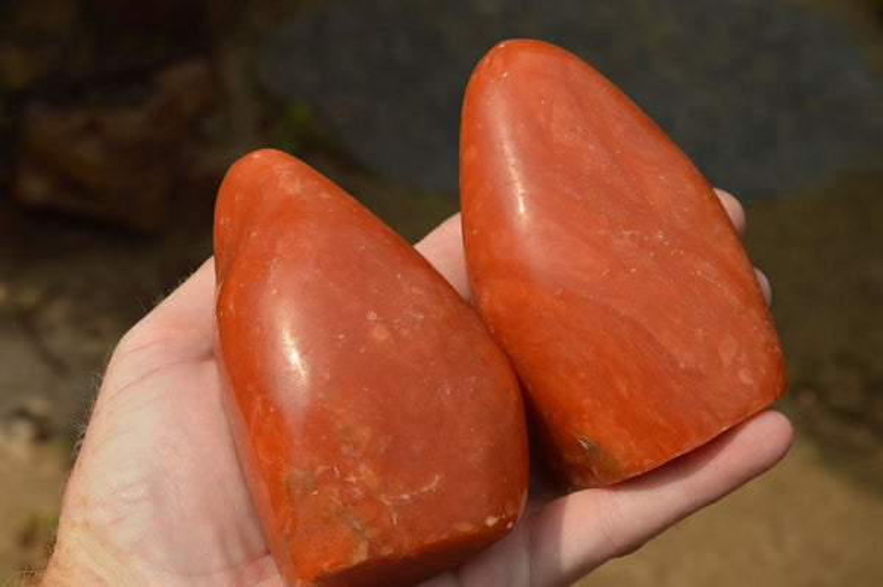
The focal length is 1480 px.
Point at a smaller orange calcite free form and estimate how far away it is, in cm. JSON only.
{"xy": [607, 269], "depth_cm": 32.8}
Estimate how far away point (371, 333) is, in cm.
31.2
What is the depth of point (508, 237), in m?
0.334
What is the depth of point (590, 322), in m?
0.327
